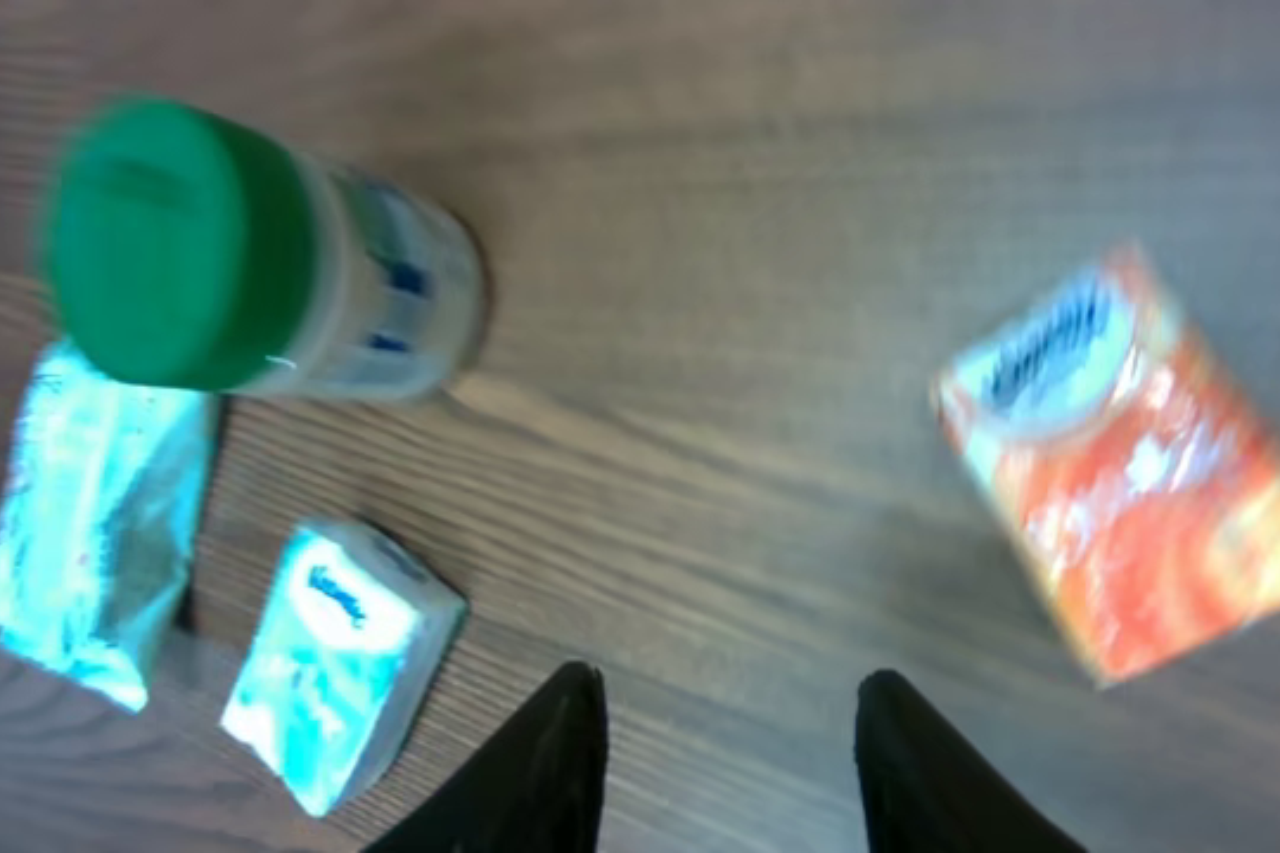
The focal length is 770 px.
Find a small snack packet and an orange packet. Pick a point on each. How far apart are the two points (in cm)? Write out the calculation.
Small snack packet: pixel (361, 614), depth ≈ 22.5 cm
Orange packet: pixel (1179, 531), depth ≈ 14.5 cm
Offset in the image plane ≈ 19.8 cm
Depth offset = 22.5 − 14.5 = 8.0 cm
Distance = √(offset in the image plane² + depth offset²) = √(19.8² + 8.0²) = 21.4 cm
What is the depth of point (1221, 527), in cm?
14.3
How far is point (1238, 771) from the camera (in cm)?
16.7
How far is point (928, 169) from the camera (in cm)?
19.3
